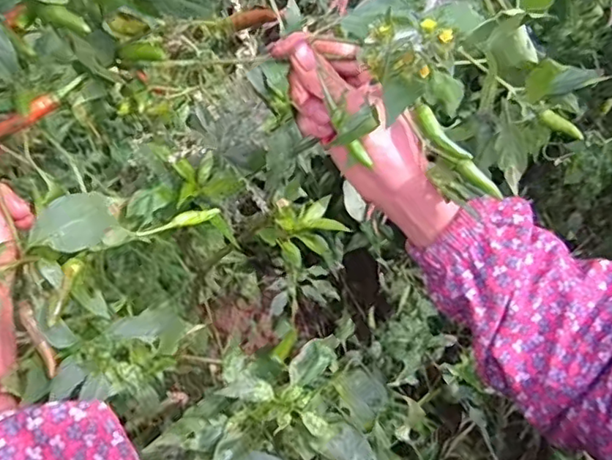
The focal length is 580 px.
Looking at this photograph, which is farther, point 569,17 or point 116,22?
point 569,17

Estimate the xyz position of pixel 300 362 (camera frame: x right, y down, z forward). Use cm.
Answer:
(-0.2, 8.3, 37.9)

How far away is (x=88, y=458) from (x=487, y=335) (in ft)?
0.76

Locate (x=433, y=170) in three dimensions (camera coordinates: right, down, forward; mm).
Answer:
(81, -38, 361)

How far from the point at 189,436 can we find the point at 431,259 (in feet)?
0.61

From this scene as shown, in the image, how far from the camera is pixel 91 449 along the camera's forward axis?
30.9cm

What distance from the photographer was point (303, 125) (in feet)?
1.27

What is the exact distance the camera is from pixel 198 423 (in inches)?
15.14

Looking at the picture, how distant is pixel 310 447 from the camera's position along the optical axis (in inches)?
14.71

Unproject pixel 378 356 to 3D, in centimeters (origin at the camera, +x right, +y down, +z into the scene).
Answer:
(10.8, 18.0, 84.8)

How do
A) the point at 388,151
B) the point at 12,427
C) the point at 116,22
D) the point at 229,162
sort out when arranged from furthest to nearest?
1. the point at 229,162
2. the point at 388,151
3. the point at 116,22
4. the point at 12,427

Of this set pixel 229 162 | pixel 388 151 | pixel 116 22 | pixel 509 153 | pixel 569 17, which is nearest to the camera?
pixel 116 22

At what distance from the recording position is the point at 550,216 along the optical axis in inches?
36.07

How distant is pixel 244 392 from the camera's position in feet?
1.20

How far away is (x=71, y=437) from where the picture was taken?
0.30 meters

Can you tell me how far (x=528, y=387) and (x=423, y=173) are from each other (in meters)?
0.15

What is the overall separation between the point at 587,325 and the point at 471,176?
0.397 feet

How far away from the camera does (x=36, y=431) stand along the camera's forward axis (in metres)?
0.29

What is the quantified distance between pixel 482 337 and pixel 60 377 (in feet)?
0.80

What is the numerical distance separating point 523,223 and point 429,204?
0.06 m

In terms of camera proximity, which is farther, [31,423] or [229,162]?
[229,162]

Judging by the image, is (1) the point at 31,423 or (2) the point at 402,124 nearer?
(1) the point at 31,423

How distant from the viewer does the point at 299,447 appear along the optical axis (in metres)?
0.38
